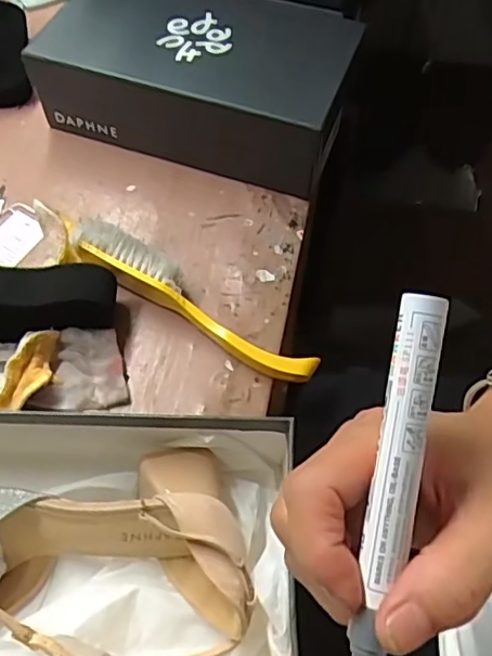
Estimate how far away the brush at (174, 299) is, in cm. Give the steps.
Opposite edges: (65, 223), (311, 377)
Physical size across the line of sight ≈ 24.4 cm
Apparent size = sqrt((311 - 65)^2 + (377 - 223)^2) = 290 px
Focal length ≈ 620 px
Distance = focal length * physical size / apparent size = 620 * 24.4 / 290 = 52.2 cm
